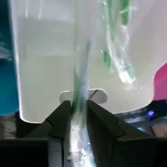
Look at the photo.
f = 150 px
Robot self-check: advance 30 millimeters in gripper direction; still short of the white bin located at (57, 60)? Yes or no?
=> yes
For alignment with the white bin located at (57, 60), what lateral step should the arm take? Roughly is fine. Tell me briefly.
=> Approximately 21 millimeters to the left.
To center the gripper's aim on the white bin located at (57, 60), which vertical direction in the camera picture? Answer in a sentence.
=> Go up to aim at the white bin located at (57, 60).
